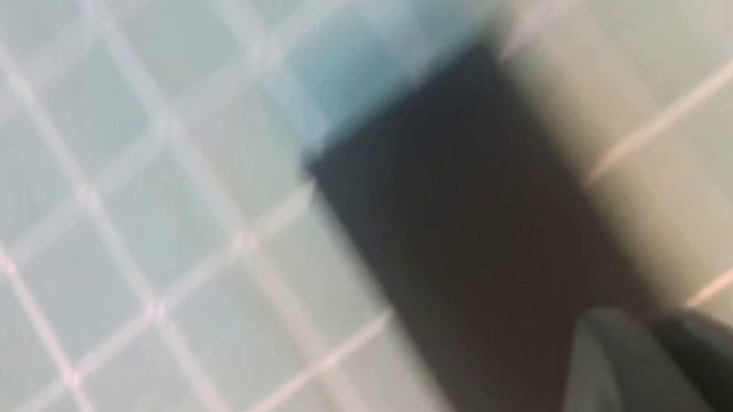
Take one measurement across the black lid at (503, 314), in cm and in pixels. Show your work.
Physical span: about 7.4 cm
Edges: (425, 363), (621, 242)
Span in the image = sqrt((621 - 425)^2 + (363 - 242)^2) = 230 px
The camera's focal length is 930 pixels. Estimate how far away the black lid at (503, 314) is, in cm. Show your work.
Depth = focal length * physical span / span in the image = 930 * 7.4 / 230 = 29.9 cm
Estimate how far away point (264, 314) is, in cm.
34.2
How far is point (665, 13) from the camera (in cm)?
31.5
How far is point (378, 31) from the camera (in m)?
0.34
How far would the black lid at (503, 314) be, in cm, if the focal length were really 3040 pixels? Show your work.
Depth = focal length * physical span / span in the image = 3040 * 7.4 / 230 = 97.8 cm
